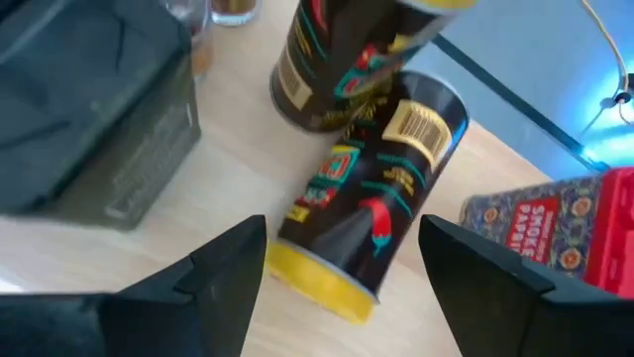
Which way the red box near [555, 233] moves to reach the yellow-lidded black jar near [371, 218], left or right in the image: left.
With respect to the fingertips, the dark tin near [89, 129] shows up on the left side of the frame.
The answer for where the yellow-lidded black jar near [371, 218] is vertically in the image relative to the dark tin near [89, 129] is down.
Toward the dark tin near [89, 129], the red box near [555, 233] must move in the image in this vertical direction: up.
